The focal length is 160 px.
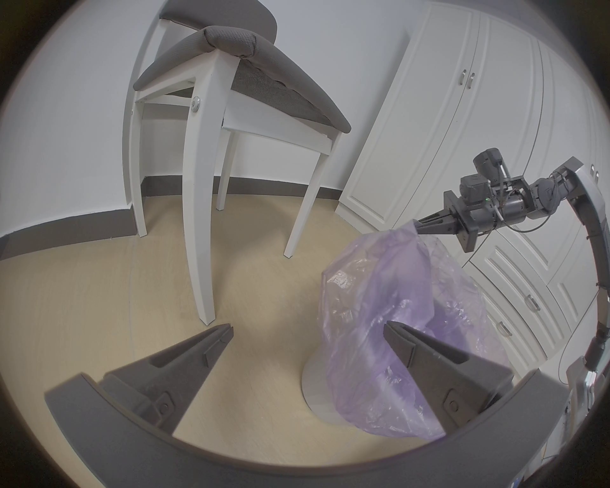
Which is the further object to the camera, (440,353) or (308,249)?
(308,249)

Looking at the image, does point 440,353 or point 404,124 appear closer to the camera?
point 440,353

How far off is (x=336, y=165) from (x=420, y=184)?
2.101 ft

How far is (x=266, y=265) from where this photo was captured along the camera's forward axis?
50.6 cm

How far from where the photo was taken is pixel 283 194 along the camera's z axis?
1.020 metres

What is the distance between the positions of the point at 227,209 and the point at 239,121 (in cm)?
60.6

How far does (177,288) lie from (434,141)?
44.29 inches

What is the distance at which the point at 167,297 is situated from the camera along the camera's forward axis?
0.301 meters

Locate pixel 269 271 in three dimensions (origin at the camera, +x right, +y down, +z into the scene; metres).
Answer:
(-0.107, 0.081, 0.493)

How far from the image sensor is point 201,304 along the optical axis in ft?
0.839

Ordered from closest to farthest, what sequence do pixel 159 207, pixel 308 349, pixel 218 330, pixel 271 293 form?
pixel 218 330 → pixel 308 349 → pixel 271 293 → pixel 159 207

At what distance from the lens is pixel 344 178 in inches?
50.46

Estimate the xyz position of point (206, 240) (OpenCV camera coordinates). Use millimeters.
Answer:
(-127, -6, 195)

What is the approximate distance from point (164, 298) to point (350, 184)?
1.045 m

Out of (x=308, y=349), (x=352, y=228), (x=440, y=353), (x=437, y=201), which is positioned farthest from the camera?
(x=352, y=228)

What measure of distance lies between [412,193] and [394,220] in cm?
16.7

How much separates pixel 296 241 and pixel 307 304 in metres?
0.206

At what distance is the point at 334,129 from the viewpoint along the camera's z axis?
0.350m

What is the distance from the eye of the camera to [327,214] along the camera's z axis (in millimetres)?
1043

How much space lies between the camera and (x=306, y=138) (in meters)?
0.257

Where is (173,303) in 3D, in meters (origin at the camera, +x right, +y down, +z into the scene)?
(-0.296, 0.132, 0.299)

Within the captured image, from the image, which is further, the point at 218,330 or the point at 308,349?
the point at 308,349

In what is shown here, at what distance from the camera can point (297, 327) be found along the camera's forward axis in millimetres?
376
